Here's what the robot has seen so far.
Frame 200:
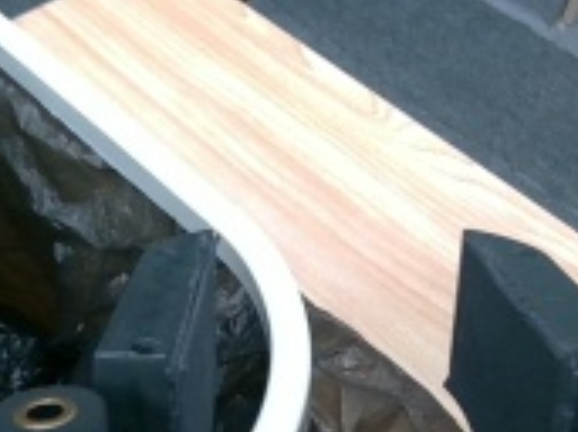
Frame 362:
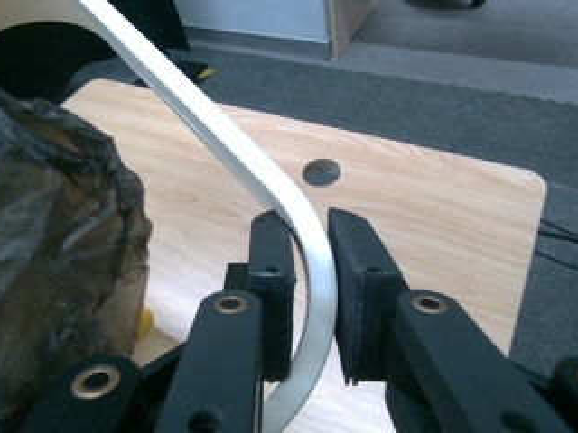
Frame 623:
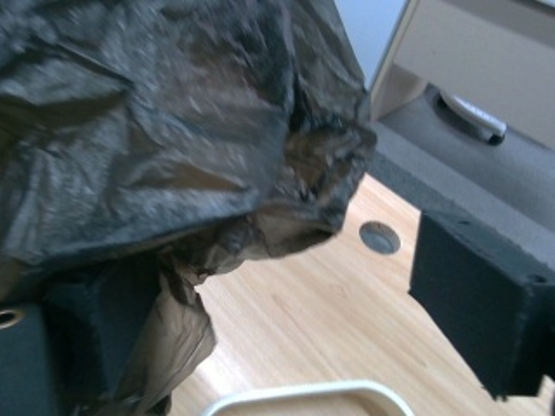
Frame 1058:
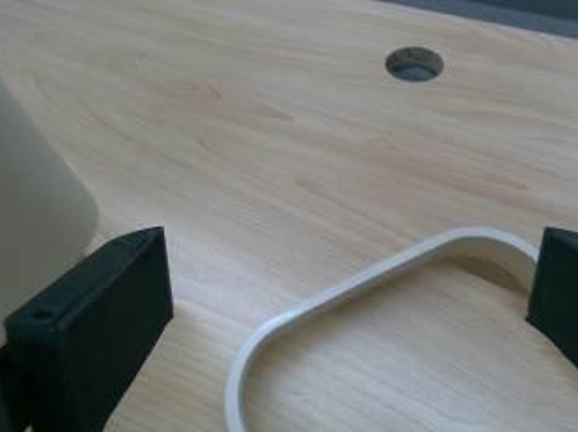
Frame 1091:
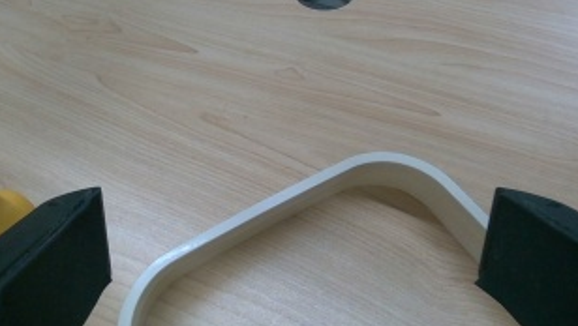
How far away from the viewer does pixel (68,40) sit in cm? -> 31.6
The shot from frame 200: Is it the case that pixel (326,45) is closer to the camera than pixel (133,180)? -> nope
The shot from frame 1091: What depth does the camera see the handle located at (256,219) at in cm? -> 19.9
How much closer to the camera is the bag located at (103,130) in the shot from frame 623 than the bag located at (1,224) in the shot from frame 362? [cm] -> 9.5
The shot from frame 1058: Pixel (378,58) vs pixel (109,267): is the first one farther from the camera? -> yep
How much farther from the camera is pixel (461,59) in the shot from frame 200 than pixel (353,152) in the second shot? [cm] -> 102.8
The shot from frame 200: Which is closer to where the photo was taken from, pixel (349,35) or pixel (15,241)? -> pixel (15,241)
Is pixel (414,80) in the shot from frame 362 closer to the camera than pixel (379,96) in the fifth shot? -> nope
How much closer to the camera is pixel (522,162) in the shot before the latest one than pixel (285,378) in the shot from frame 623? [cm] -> 5.6
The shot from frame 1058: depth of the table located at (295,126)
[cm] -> 30.7
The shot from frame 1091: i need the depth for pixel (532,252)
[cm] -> 8.3
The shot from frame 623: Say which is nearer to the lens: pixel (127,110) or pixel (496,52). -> pixel (127,110)
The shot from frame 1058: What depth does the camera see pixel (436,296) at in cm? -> 21.7
